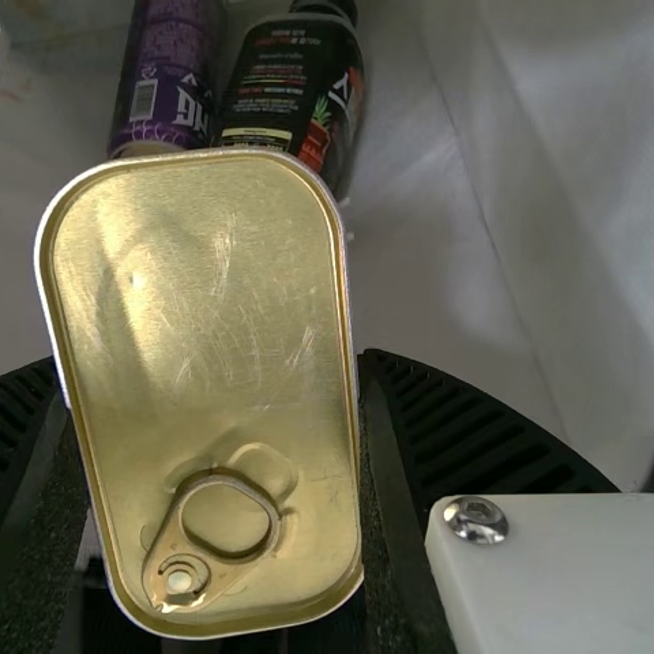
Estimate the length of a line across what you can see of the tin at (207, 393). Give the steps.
True size ≈ 5.4 cm
Edges: (70, 409), (354, 378)
Size in pixels = √((354 - 70)² + (409 - 378)²) = 286 px
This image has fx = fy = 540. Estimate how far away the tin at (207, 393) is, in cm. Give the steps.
Depth = focal length · true size / size in pixels = 540 · 5.4 / 286 = 10.2 cm
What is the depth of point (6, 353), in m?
0.286
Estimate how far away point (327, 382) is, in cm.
10.4
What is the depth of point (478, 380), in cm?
25.5
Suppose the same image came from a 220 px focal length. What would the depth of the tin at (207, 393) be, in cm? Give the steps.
Depth = focal length · true size / size in pixels = 220 · 5.4 / 286 = 4.2 cm
